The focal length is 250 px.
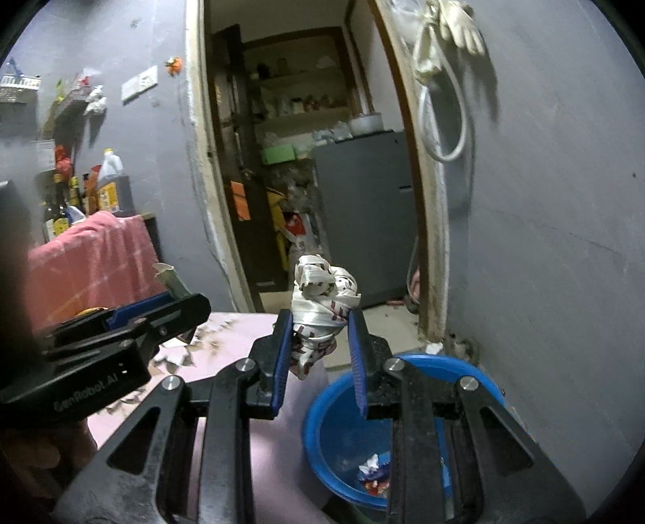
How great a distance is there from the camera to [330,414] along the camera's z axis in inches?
12.53

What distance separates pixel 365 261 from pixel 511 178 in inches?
31.44

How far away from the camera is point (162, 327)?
105mm

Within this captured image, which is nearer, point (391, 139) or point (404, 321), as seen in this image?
point (391, 139)

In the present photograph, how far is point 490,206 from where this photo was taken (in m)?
0.604

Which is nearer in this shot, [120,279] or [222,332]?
[222,332]

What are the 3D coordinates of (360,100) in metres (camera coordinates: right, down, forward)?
(0.334, -1.228, 1.665)

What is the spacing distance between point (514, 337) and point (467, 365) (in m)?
0.426

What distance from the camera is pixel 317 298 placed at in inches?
4.55

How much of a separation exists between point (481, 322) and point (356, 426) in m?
0.633

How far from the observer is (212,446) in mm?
44

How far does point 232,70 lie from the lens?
126.0 cm

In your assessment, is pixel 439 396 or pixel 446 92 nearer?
pixel 439 396

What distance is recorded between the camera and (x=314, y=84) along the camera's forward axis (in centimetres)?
170.2

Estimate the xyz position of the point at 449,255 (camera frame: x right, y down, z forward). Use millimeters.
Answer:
(463, -3, 788)

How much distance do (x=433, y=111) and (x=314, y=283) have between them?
79.6 centimetres

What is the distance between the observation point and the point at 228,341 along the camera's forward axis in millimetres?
338

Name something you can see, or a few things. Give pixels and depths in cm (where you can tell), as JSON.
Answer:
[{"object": "blue bucket", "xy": [435, 364], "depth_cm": 34.7}, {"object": "pink towel", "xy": [89, 257]}]
